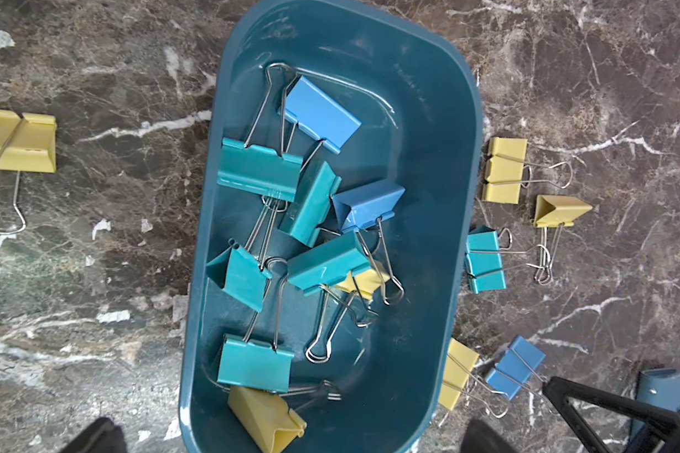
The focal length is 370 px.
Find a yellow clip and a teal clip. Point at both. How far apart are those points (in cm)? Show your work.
Yellow clip: at (273, 423), depth ≈ 21.5 cm
Teal clip: at (320, 183), depth ≈ 24.1 cm
Gap in the image plane ≈ 13.6 cm
Depth gap = 24.1 − 21.5 = 2.6 cm
Distance = √(gap in the image plane² + depth gap²) = √(13.6² + 2.6²) = 13.8 cm
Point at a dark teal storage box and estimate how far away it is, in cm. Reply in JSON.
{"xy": [309, 29], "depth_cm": 20.5}
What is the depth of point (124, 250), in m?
0.222
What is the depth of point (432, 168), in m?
0.250
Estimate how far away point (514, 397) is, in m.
0.365
